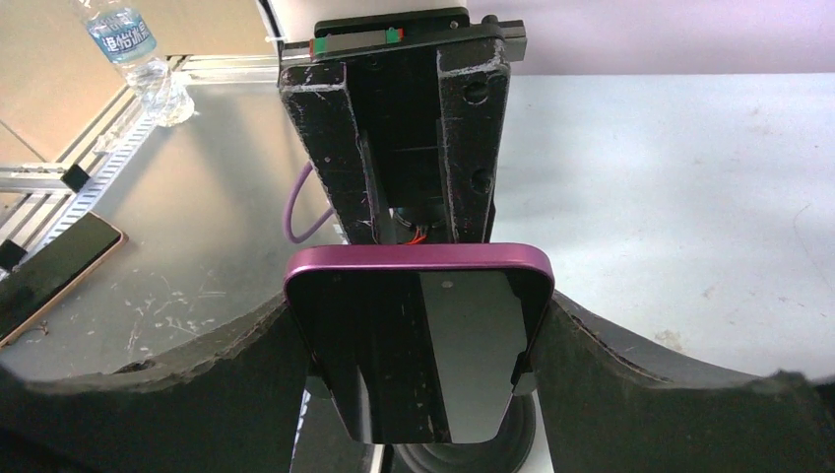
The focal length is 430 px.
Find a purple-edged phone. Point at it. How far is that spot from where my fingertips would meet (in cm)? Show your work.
Where the fingertips would meet: at (418, 288), depth: about 14.9 cm
Purple-edged phone: at (418, 314), depth: about 11.3 cm
Forward = object depth - fingertip depth = 11.3 - 14.9 = -3.6 cm
Right of the fingertips: about 0.0 cm
Down from the fingertips: about 0.3 cm
Straight-line distance = sqrt(forward^2 + right^2 + down^2) = sqrt((-3.6)^2 + 0.0^2 + 0.3^2) = 3.6 cm
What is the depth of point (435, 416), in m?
0.151
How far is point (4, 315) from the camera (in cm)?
41.9
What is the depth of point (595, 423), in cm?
8.6
